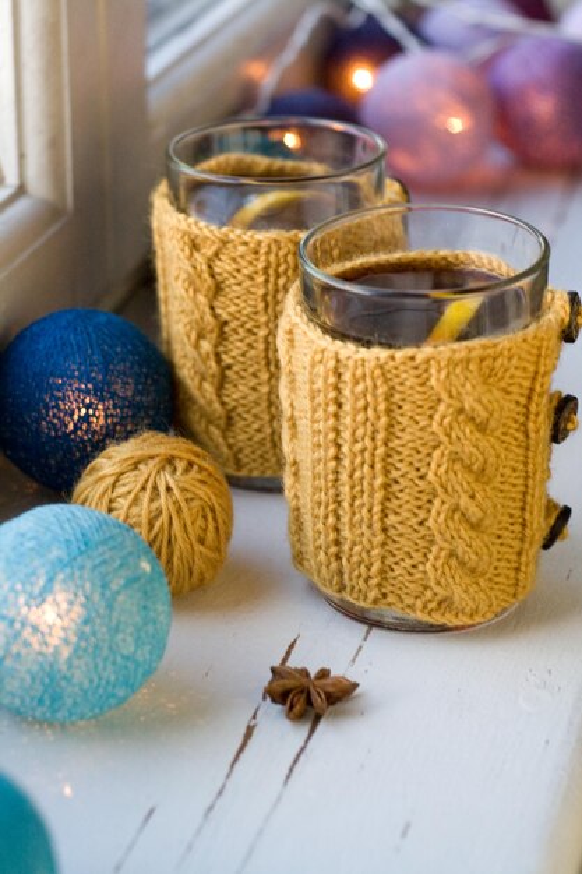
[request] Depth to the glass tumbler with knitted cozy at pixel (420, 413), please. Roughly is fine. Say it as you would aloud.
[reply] Fifty-seven centimetres.
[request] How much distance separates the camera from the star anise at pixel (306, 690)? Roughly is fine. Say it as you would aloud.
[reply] Fifty-seven centimetres.
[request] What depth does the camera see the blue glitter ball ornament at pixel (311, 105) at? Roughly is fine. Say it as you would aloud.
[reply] Eighty-seven centimetres.
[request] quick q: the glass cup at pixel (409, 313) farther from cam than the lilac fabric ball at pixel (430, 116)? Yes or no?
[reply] No.
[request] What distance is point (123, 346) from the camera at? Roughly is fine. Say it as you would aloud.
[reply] Sixty-five centimetres.
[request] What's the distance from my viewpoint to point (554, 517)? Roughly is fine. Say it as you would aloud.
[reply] Sixty-one centimetres.
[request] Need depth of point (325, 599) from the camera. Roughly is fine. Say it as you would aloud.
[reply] Sixty-two centimetres.
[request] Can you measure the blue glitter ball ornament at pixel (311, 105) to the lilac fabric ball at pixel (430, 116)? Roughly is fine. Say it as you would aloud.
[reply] Five centimetres.
